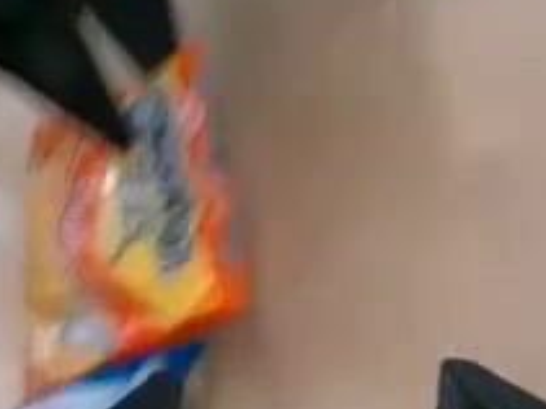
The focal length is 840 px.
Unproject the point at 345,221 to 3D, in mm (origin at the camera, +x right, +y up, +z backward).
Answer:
(28, -7, -331)

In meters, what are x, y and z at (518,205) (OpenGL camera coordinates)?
(0.086, -0.001, -0.301)

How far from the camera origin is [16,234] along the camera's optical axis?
0.417 metres

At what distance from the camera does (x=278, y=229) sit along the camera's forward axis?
0.343m

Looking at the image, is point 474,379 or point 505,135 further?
point 505,135

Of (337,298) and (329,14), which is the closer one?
(337,298)

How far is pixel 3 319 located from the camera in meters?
0.391

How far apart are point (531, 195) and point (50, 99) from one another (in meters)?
0.182

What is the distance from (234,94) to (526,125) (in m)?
0.137

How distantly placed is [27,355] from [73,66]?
0.130 meters

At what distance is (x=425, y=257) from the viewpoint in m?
0.308

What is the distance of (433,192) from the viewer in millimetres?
320

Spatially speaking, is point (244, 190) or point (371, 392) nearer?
point (371, 392)

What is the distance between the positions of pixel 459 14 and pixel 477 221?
0.097 meters

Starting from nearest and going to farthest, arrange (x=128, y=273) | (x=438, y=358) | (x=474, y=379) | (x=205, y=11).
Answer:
1. (x=474, y=379)
2. (x=438, y=358)
3. (x=128, y=273)
4. (x=205, y=11)

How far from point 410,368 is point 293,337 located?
0.048 metres

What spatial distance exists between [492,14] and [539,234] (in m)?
0.102

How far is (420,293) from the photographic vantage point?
0.302 metres

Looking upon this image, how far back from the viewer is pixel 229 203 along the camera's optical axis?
14.26 inches

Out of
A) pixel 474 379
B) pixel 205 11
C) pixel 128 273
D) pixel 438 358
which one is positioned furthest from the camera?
pixel 205 11

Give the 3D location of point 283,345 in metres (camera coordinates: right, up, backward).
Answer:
(0.004, -0.054, -0.316)

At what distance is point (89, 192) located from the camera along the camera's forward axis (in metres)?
0.365

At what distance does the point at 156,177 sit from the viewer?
34.6 centimetres
